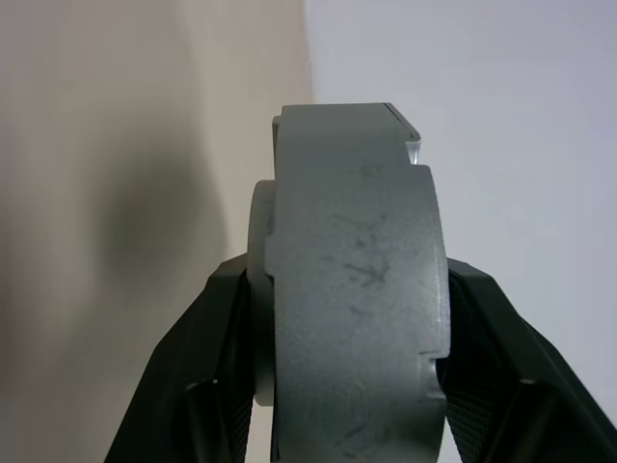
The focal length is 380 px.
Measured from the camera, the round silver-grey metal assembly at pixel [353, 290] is 0.062 m away.
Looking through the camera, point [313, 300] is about 0.062 m away.
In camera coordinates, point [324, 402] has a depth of 0.060 m.
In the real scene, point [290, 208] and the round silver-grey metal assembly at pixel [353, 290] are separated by 0.018 m, point to point.
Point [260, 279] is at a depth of 0.074 m.
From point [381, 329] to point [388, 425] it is 0.016 m.
